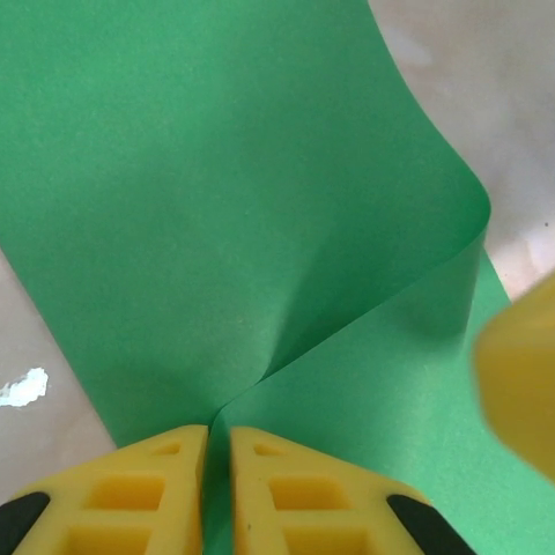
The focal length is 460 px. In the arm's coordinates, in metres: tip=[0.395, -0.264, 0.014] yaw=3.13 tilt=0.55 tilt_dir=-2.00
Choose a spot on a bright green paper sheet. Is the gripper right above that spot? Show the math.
Bright green paper sheet: at (235, 219)
Where the gripper would land: (217, 447)
Gap right in the picture ≈ 0.002 m
Gap up in the picture ≈ 0.047 m
Picture right, in the arm's axes = (cos(yaw), sin(yaw)) = (cos(3.13), sin(3.13)) = (-1.000, 0.012)
Picture up, in the arm's axes = (-sin(yaw), cos(yaw)) = (-0.012, -1.000)
Move = gap right · picture right + gap up · picture up = 0.002 · (-1.000, 0.012) + 0.047 · (-0.012, -1.000) = (-0.003, -0.047) m
New position = tip + move = (0.395, -0.264) + (-0.003, -0.047) = (0.392, -0.311) m
Distance to move = √((-0.003)² + (-0.047)²) = 0.047 m
Lined up (within 0.02 m)? 0.047 ≥ 0.02, so no
